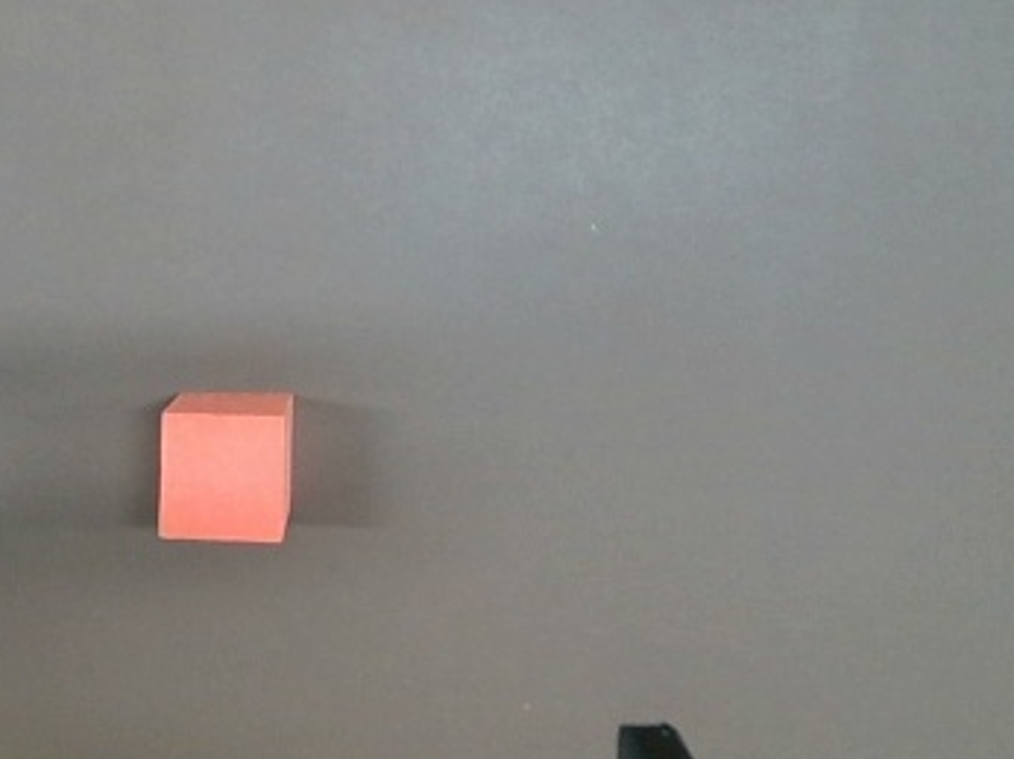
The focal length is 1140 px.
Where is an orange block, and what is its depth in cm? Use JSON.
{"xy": [221, 441], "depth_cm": 53.7}
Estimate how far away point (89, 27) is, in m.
0.576
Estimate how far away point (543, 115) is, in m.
0.575
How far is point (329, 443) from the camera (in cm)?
59.6
